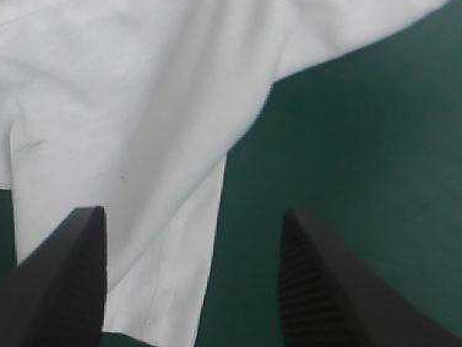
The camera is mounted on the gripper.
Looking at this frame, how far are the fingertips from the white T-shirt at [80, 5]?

13.3 cm in a straight line.

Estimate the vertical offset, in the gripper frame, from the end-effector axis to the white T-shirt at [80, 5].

Shift 2.3 cm up.

